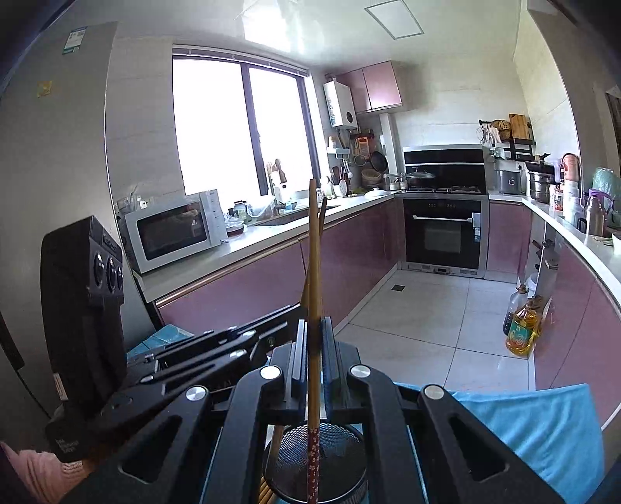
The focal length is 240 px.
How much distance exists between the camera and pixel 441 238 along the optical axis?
6.624 feet

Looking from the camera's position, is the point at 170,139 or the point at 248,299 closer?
the point at 248,299

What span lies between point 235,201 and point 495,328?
2071mm

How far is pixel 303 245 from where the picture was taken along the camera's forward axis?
47.43 inches

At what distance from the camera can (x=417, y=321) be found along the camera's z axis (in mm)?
1562

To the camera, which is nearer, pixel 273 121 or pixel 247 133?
pixel 247 133

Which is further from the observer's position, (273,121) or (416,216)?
(416,216)

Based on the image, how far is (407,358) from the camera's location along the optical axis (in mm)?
1267

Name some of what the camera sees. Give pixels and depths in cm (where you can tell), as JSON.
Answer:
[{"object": "mesh holder", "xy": [338, 458]}, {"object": "microwave", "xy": [174, 228], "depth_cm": 84.7}, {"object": "oven", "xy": [442, 228], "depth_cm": 197.4}]

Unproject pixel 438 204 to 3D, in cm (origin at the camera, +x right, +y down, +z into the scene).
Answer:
(115.5, -58.9, 190.3)

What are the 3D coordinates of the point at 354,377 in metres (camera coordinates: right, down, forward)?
(0.015, 0.039, 0.078)

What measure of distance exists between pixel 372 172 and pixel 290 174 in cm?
104.5

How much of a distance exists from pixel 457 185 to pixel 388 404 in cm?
260.5

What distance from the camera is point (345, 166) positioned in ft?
7.538

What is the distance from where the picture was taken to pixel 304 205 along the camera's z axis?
195.0 centimetres

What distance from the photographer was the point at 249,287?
0.962 m

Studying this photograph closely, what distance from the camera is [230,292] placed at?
2.925 ft

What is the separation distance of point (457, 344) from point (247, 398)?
1.571m
